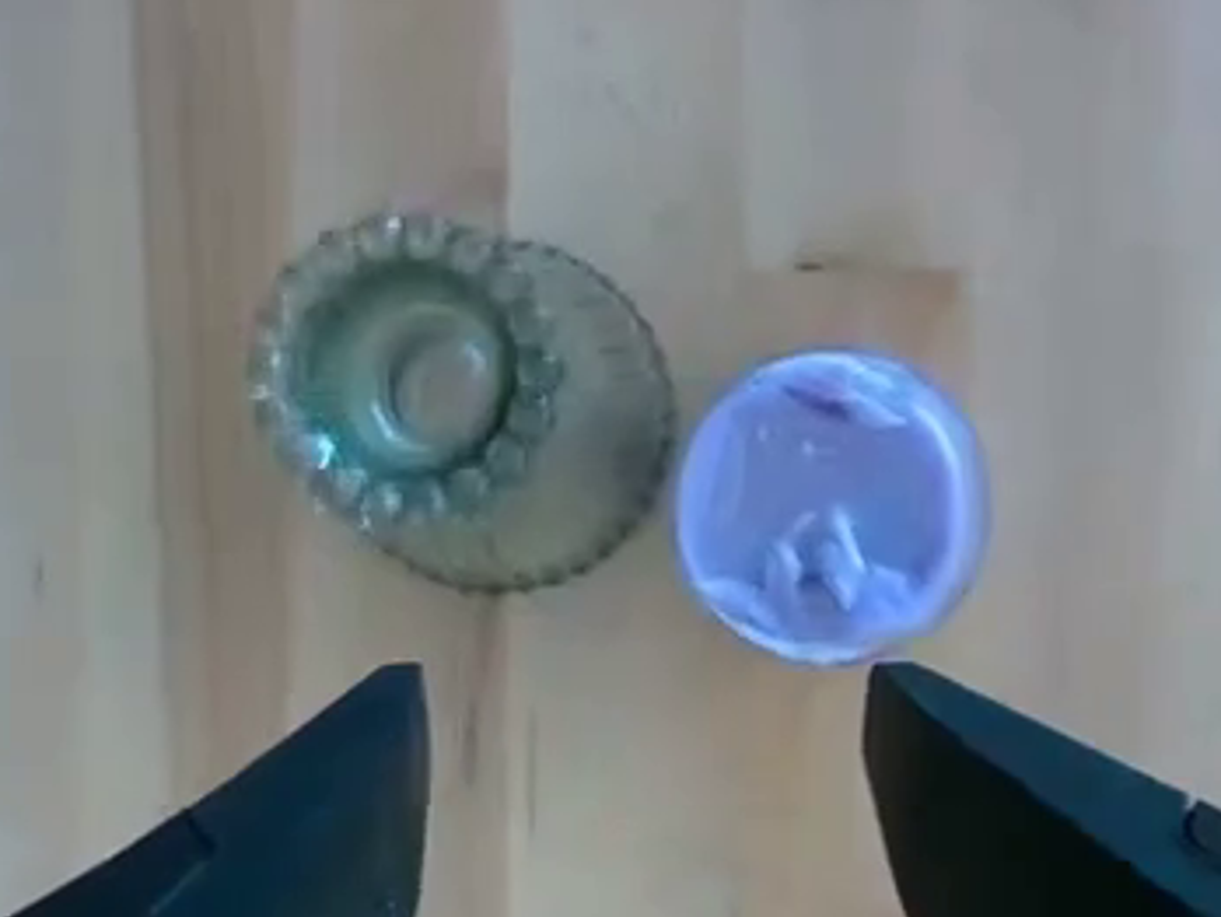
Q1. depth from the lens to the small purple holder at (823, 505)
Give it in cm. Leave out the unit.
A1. 19

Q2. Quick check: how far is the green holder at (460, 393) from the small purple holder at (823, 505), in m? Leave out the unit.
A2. 0.08

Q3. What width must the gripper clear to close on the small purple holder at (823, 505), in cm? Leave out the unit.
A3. 5

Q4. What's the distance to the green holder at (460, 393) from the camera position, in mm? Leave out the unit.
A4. 137

